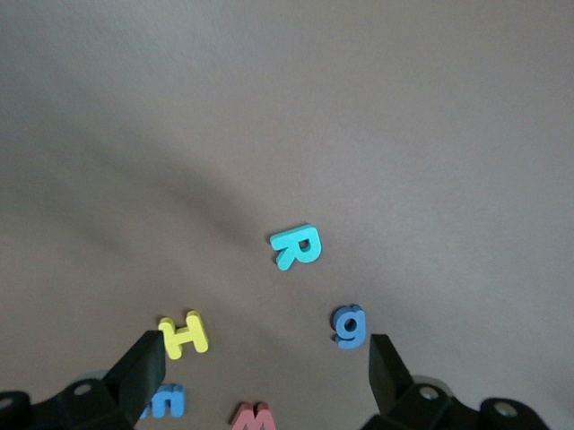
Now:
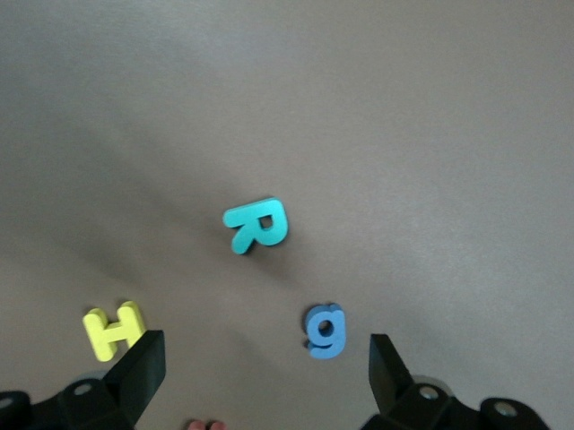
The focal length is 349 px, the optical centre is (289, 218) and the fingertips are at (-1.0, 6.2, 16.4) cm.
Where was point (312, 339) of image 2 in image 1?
[339, 333]
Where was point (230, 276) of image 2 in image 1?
[274, 287]
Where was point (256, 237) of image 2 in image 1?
[297, 257]
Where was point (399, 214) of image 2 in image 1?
[407, 233]
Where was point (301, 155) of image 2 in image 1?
[331, 190]
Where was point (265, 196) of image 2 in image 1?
[302, 223]
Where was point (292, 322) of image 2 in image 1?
[323, 320]
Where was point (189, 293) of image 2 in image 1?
[241, 301]
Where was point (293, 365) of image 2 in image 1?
[324, 355]
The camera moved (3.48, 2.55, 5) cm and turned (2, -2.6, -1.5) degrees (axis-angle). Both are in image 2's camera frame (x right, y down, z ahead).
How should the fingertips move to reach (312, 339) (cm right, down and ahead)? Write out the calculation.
Same point in image 1: (339, 333)
Lens distortion: small
With the camera's turn undone = (339, 333) rotated by (-2, 2.6, 1.5) degrees = (353, 349)
Parallax in x = 353 - 312 = 41 px
Pixels from centre = 353 - 289 = 64 px
Depth = (focal length · move right - pixels from centre · move ahead) / parallax = (349 · 3.48 - 64 · 5) / 41 = (1214.52 - 320) / 41 = 894.52 / 41 = 21.8 cm
Right of the camera = (x - centre x) · depth / focal length = (312 - 289) · 21.8 / 349 = 1.4 cm
Down from the camera = (y - centre y) · depth / focal length = (339 - 218) · 21.8 / 349 = 7.6 cm
Offset = (right, down, depth) - fingertips = (1.4, 7.6, 21.8) - (-1.0, 6.2, 16.4) = (2.4, 1.4, 5.4) cm
Between the fingers? no
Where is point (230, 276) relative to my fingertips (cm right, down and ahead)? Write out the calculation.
Same point in image 1: (274, 287)
Lens distortion: small
With the camera's turn undone = (274, 287) rotated by (-2, 2.6, 1.5) degrees = (288, 299)
Parallax in x = 288 - 230 = 58 px
Pixels from centre = 288 - 289 = -1 px
Depth = (focal length · move right - pixels from centre · move ahead) / parallax = (349 · 3.48 - (-1) · 5) / 58 = (1214.52 - (-5)) / 58 = 1219.52 / 58 = 21.0 cm
Right of the camera = (x - centre x) · depth / focal length = (230 - 289) · 21.0 / 349 = -3.6 cm
Down from the camera = (y - centre y) · depth / focal length = (276 - 218) · 21.0 / 349 = 3.5 cm
Offset = (right, down, depth) - fingertips = (-3.6, 3.5, 21.0) - (-1.0, 6.2, 16.4) = (-2.6, -2.7, 4.6) cm
Between the fingers? no
